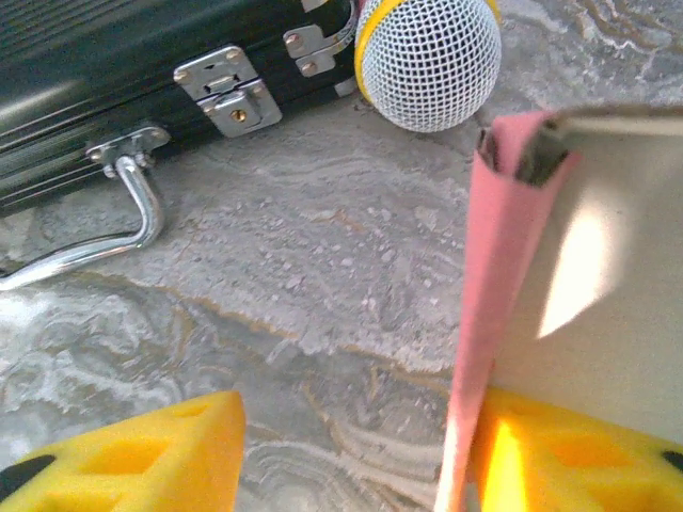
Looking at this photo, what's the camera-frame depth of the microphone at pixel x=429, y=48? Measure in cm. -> Its depth is about 13.0 cm.
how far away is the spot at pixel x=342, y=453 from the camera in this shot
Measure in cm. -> It's about 13.9 cm away.
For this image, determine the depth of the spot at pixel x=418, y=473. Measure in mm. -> That's 131 mm.
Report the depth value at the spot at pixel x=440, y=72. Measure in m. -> That's 0.133 m.
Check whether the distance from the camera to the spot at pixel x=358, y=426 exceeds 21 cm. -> No.
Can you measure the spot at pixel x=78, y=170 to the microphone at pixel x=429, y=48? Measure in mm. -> The distance is about 155 mm.
